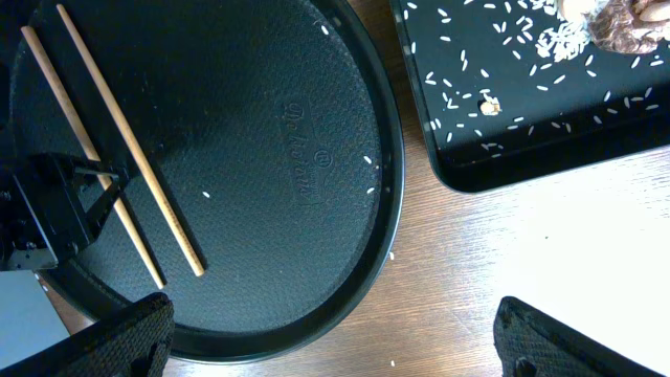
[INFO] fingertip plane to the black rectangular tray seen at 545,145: 0.15 m.
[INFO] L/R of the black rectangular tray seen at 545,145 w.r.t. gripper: Right.
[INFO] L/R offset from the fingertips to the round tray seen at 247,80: 0.07 m to the left.
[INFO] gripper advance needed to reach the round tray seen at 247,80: 0.19 m.
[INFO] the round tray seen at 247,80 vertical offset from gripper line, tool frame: 0.04 m up.
